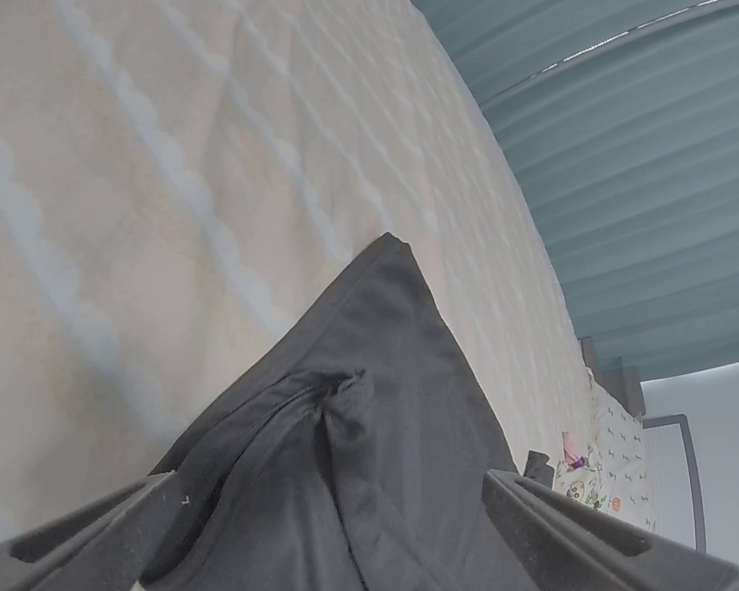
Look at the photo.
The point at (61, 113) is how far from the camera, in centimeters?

About 10 cm

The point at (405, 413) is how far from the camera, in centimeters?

About 23 cm

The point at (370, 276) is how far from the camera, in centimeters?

About 24 cm

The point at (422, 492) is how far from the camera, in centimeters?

About 22 cm

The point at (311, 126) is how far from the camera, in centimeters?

About 25 cm

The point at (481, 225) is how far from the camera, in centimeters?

About 53 cm

